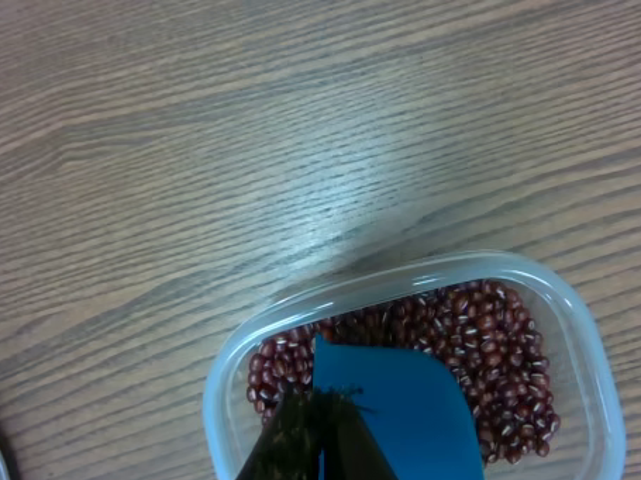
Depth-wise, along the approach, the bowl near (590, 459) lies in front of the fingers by 0.057 meters.
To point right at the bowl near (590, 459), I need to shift 0.103 meters right and 0.078 meters down.
